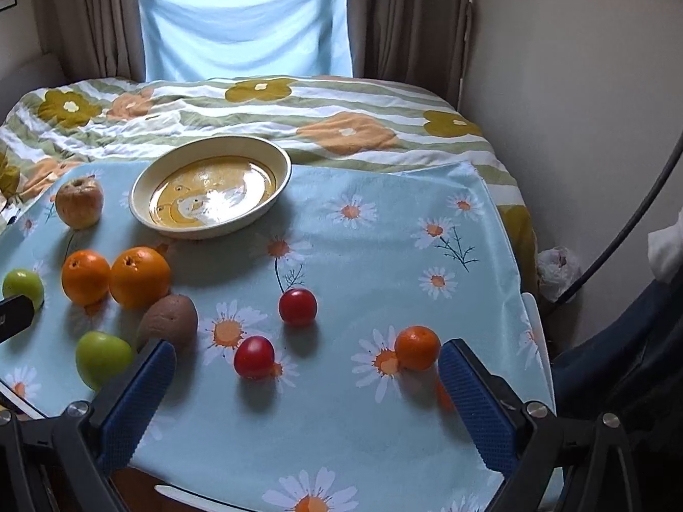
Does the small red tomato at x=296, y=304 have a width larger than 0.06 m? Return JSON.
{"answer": false}
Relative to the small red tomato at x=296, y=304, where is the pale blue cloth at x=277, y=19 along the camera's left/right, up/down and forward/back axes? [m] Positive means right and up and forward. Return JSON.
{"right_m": -0.133, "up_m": 1.205, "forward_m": 0.989}
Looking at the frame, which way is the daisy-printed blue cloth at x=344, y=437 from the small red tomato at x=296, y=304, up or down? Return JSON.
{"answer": "down"}
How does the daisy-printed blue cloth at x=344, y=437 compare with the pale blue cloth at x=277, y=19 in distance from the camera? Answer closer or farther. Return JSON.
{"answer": "closer"}
